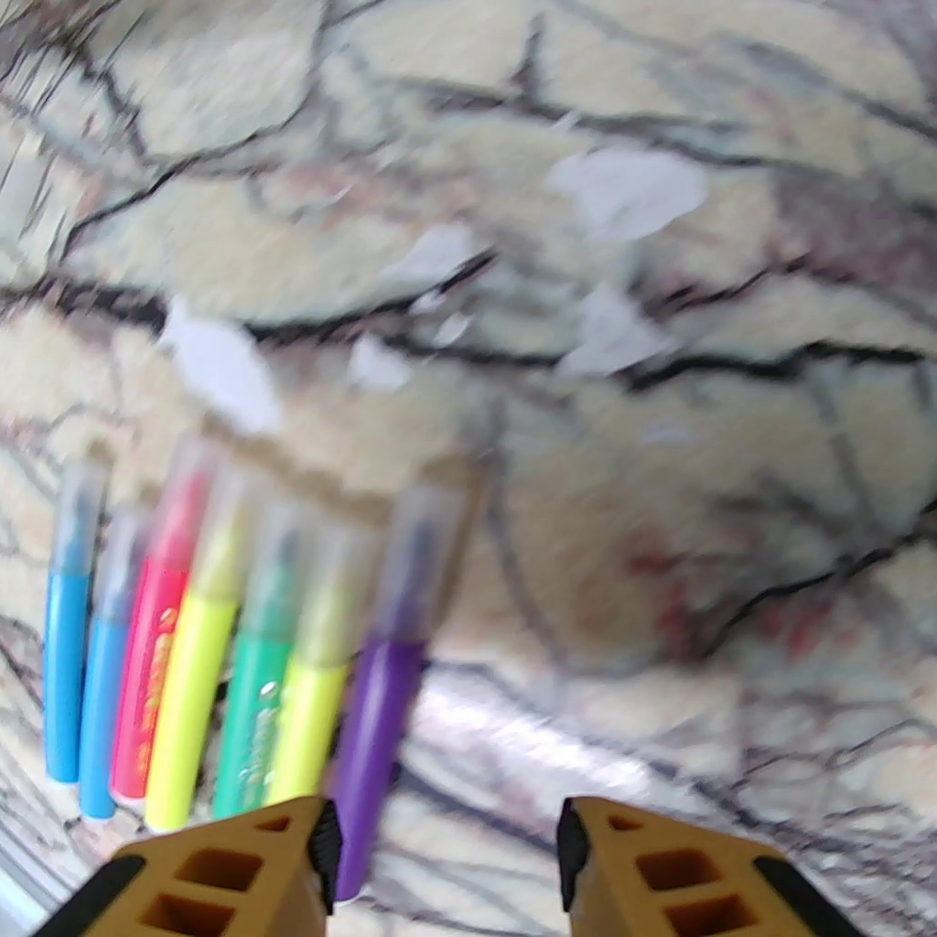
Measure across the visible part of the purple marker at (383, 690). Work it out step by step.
Actual size ≈ 1.5 cm
Endpoints: (353, 682), (412, 698)
Size in pixels = √((412 - 353)² + (698 - 682)²) = 61 px
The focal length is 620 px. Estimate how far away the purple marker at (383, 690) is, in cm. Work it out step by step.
Depth = focal length × actual size / size in pixels = 620 × 1.5 / 61 = 15.2 cm
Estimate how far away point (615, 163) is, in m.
0.13
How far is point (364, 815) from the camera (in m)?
0.14
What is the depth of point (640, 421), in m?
0.13
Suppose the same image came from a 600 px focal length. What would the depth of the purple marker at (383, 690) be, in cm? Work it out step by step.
Depth = focal length × actual size / size in pixels = 600 × 1.5 / 61 = 14.8 cm
